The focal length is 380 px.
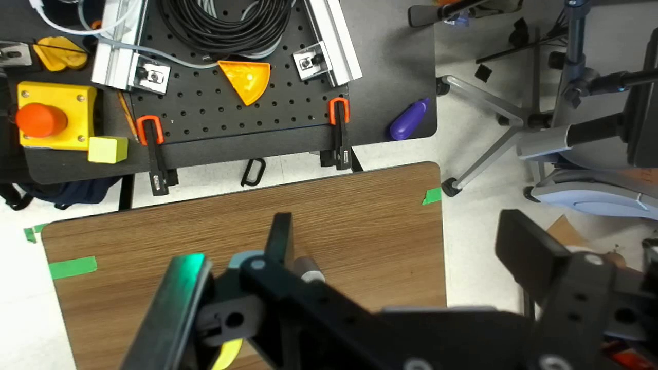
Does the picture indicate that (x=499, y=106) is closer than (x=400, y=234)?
No

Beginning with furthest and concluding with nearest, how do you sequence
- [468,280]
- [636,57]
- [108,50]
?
[468,280]
[636,57]
[108,50]

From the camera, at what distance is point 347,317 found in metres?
0.085

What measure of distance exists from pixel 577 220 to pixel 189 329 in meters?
2.067

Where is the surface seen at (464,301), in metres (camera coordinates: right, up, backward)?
(0.607, -0.518, -1.691)

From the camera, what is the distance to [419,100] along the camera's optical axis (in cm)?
63.9

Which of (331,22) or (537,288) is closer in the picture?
(537,288)

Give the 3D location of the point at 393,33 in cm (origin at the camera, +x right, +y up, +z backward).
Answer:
(10.3, 24.8, -60.9)

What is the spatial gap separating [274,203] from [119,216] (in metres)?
0.225

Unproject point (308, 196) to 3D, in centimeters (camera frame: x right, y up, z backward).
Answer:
(-3.4, -1.6, -61.7)

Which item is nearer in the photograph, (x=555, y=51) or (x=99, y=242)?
(x=99, y=242)

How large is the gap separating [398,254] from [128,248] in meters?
0.438

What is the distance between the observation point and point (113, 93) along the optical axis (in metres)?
0.521

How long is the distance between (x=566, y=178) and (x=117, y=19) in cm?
135.3

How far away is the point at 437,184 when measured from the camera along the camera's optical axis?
0.670 metres

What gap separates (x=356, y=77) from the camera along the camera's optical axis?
57.4 centimetres

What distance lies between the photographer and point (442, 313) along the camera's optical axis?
9.6 centimetres

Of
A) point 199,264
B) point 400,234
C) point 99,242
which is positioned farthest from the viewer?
point 400,234

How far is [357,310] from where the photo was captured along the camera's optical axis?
0.088 meters

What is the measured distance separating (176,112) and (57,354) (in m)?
1.186

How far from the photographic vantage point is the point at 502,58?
5.034 ft

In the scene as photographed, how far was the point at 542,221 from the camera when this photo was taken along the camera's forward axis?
1.722 m

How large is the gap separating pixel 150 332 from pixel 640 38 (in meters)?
1.201
